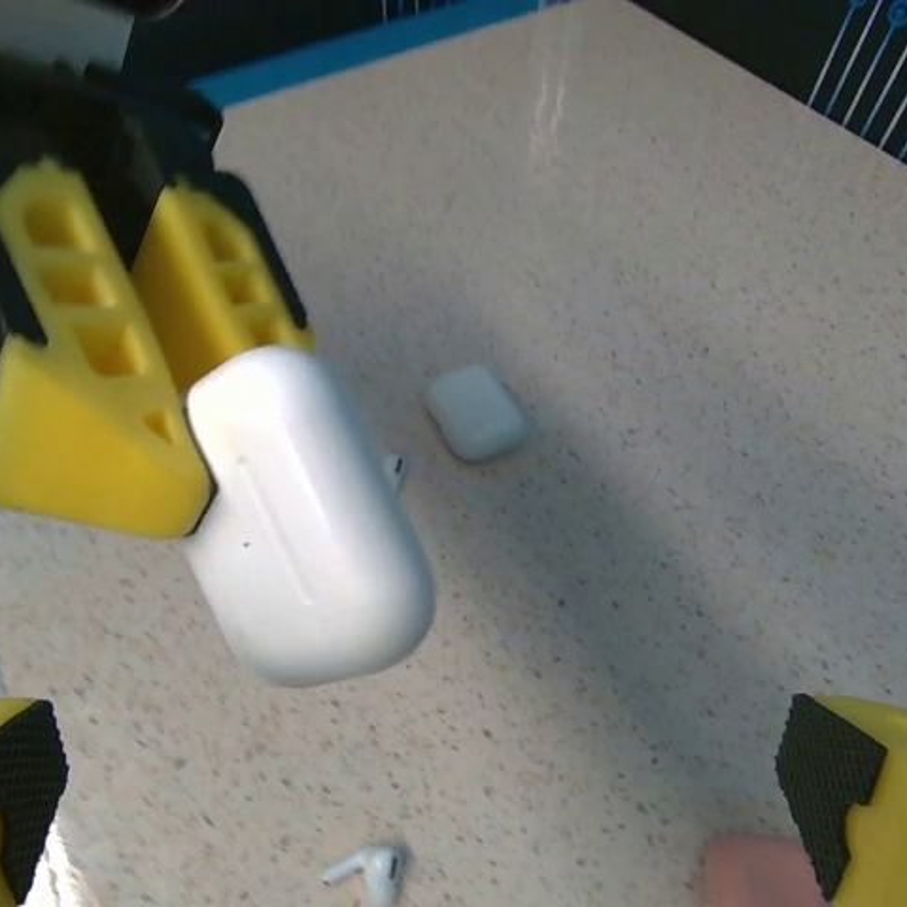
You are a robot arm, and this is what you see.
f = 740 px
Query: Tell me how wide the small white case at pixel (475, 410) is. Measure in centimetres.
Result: approximately 4.7 cm
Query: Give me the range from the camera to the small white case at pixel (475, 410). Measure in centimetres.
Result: approximately 41.4 cm
